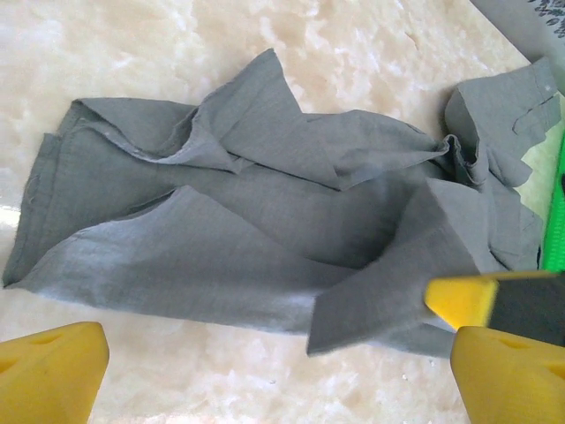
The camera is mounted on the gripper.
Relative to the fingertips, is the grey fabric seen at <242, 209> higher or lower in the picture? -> Higher.
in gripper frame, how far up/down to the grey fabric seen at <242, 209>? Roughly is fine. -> Down by 6 cm.
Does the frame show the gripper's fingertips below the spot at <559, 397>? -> No.
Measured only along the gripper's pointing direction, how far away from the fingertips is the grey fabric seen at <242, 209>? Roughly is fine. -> About 21 cm.
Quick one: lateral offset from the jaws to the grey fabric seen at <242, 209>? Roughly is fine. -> Left by 3 cm.
